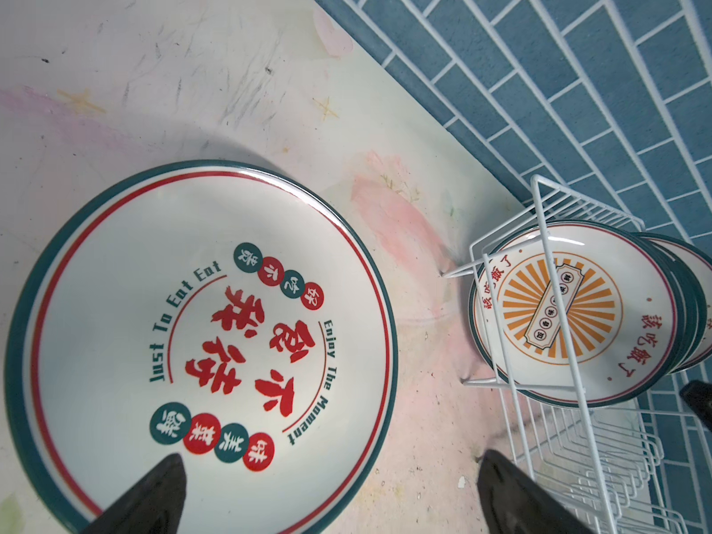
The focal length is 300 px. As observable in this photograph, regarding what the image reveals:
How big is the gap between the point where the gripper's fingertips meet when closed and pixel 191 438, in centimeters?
9.5

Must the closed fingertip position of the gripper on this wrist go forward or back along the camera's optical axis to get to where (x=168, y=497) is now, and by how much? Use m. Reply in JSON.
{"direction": "back", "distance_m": 0.022}

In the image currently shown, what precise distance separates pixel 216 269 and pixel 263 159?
0.375 ft

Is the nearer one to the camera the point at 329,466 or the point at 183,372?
the point at 183,372

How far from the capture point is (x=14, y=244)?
0.142 metres

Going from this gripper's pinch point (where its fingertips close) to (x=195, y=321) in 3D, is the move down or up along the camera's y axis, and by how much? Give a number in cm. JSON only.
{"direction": "up", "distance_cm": 2.9}

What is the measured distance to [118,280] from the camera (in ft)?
0.451

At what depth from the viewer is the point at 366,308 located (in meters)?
0.220

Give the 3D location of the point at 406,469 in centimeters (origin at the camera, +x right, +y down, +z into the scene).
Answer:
(4.4, 16.7, 25.5)

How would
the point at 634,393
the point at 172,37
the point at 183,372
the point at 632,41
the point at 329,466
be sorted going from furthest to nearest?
the point at 632,41
the point at 634,393
the point at 172,37
the point at 329,466
the point at 183,372

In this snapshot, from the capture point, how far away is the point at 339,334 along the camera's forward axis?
0.211 meters

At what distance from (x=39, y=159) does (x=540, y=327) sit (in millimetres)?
439

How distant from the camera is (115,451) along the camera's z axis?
11.7 cm

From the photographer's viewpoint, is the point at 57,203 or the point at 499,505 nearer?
the point at 499,505

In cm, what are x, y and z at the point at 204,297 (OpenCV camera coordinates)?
(-8.7, 1.7, 16.4)

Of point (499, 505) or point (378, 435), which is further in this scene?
point (378, 435)

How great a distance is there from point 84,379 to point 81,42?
0.204 meters

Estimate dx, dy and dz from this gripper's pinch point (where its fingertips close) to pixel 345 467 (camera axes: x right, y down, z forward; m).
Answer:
(0.002, 0.056, 0.085)

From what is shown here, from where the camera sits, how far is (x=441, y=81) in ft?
1.411

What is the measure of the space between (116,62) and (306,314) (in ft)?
0.674

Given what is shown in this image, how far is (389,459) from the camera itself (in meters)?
0.247

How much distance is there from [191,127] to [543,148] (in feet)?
1.589

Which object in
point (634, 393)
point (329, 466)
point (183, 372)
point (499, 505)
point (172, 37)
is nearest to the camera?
point (499, 505)

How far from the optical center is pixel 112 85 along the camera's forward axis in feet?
0.638

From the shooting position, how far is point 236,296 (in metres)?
0.175

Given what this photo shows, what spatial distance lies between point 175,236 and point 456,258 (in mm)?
314

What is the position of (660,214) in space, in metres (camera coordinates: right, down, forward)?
(0.503, -0.078, 0.557)
